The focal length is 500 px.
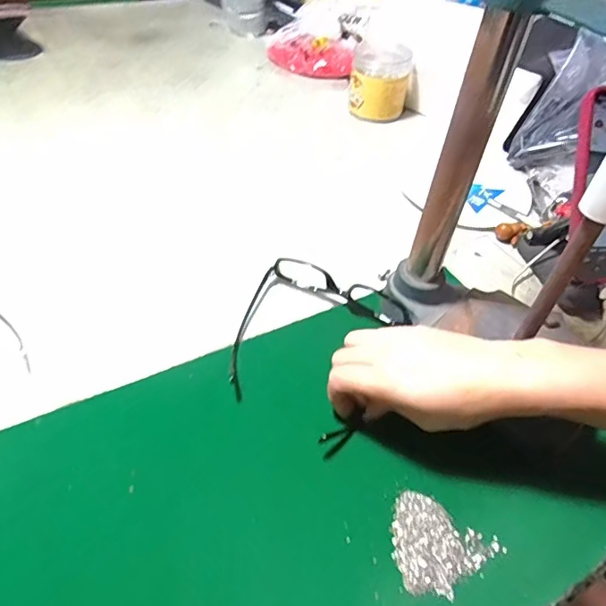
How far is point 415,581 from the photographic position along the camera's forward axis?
0.31m

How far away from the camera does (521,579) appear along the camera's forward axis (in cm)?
31.4

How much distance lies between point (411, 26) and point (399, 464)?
0.61 metres

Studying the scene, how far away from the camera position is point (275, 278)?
0.49 meters

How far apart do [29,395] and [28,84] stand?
0.57 m

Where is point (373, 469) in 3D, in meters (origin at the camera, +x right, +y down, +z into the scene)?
(0.051, 0.120, 0.360)

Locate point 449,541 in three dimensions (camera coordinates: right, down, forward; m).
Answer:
(0.096, 0.156, 0.327)

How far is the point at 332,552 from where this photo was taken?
0.32 meters

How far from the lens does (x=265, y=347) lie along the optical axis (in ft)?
1.42

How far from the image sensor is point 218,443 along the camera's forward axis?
36.0 centimetres

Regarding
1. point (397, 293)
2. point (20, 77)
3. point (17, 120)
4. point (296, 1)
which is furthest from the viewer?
point (296, 1)

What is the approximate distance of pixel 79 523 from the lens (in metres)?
0.32

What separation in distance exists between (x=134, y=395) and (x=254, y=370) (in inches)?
3.74

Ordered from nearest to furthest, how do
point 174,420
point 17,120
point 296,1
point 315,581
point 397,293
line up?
point 315,581, point 174,420, point 397,293, point 17,120, point 296,1

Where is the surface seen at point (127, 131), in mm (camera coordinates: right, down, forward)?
(-244, -237, 694)

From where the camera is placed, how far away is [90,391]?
15.28 inches

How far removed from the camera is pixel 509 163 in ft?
2.24

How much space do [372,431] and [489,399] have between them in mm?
99

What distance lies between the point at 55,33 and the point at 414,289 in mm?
832

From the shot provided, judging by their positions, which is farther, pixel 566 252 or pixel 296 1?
pixel 296 1

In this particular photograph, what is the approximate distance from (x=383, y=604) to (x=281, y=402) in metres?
0.15

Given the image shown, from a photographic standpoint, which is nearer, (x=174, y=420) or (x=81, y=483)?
(x=81, y=483)
